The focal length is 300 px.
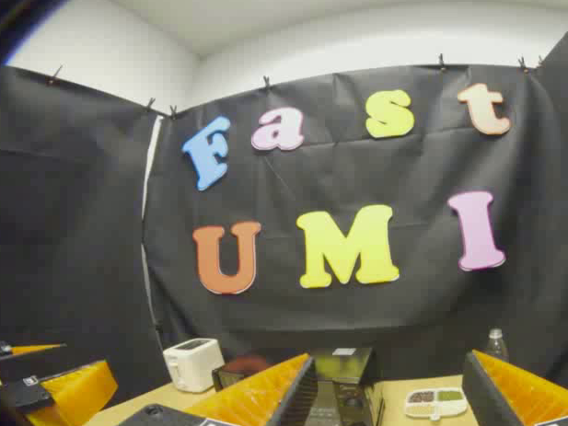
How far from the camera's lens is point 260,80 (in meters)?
1.44

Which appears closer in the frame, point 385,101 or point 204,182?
point 385,101

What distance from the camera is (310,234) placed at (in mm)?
1060

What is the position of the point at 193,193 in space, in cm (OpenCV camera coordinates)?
(-41.9, -10.5, 128.9)

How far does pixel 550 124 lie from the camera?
2.539 ft

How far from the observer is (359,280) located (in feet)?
3.10

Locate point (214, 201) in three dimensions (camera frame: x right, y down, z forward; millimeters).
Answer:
(-305, -58, 1233)

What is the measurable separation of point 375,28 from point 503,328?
1923 millimetres

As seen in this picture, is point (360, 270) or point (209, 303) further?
point (209, 303)

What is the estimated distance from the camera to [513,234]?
0.77 m

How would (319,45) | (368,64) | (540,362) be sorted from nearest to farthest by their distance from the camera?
(540,362), (368,64), (319,45)

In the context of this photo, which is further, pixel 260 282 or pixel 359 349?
pixel 260 282

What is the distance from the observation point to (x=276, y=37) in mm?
1677

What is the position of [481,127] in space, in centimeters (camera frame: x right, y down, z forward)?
(72.3, -40.9, 89.7)

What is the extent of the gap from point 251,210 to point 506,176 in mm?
976

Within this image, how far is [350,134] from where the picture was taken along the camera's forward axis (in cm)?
109.6

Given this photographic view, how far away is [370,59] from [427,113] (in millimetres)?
595

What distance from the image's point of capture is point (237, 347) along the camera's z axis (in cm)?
105.0

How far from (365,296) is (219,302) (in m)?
0.59

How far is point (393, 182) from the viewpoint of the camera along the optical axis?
0.99 m

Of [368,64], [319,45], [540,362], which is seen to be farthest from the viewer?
[319,45]

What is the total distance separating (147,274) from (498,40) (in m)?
2.35

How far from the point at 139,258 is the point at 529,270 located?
1.61 metres
